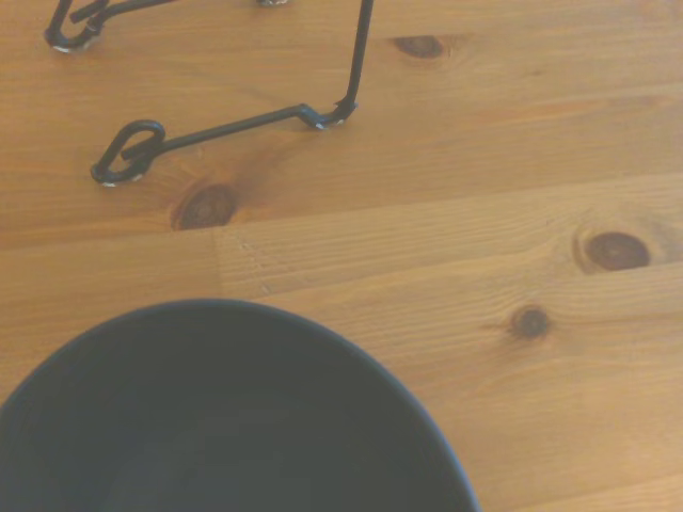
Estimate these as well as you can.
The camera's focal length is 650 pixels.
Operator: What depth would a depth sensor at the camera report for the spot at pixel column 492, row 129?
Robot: 33.1 centimetres
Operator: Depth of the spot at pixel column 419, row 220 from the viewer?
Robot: 30.8 centimetres
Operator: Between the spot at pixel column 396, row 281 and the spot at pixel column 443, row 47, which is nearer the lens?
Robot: the spot at pixel column 396, row 281
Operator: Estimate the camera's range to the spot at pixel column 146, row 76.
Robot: 31.3 centimetres
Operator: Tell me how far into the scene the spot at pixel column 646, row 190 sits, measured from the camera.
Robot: 33.1 centimetres
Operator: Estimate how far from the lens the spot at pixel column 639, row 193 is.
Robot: 33.0 centimetres
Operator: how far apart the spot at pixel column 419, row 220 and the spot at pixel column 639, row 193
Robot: 11.5 centimetres
